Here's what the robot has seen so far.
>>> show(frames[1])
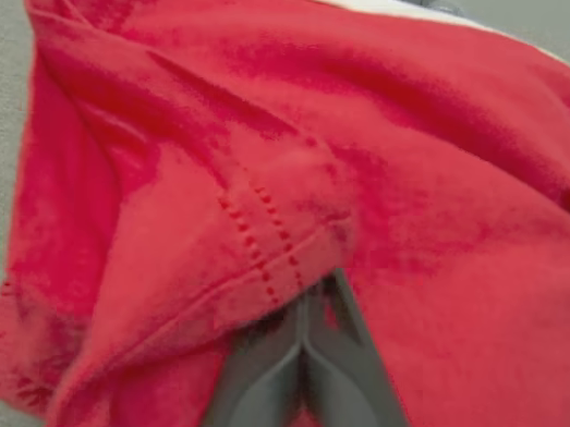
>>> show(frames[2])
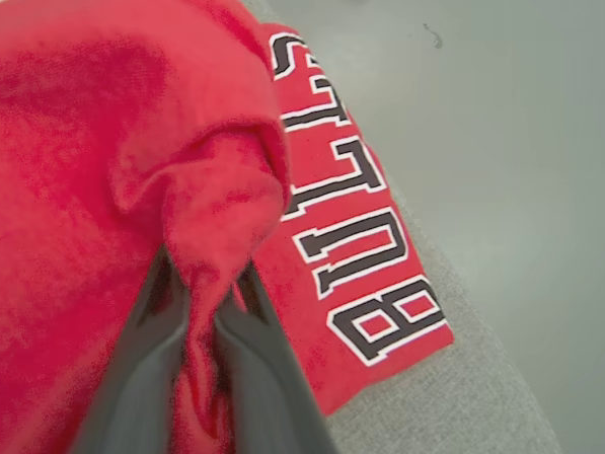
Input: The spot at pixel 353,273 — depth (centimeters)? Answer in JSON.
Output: {"value_cm": 23.4}
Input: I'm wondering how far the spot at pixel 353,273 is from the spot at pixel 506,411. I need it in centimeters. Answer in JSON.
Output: {"value_cm": 10.0}
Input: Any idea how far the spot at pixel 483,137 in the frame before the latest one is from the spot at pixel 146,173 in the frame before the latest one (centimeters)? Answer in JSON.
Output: {"value_cm": 7.3}
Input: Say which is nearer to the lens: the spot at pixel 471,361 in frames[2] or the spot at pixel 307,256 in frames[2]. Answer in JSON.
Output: {"value": "spot at pixel 307,256 in frames[2]"}
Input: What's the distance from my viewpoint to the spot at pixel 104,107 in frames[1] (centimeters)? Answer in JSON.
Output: {"value_cm": 12.3}
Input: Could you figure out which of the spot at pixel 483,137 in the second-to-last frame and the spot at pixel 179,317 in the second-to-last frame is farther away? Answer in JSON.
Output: {"value": "spot at pixel 483,137 in the second-to-last frame"}
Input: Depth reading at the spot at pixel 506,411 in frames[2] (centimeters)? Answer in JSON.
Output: {"value_cm": 26.2}
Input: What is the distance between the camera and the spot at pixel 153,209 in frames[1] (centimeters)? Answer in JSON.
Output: {"value_cm": 10.1}
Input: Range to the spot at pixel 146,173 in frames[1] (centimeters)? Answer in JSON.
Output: {"value_cm": 11.4}
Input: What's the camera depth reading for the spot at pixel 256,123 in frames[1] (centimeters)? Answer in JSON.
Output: {"value_cm": 10.8}
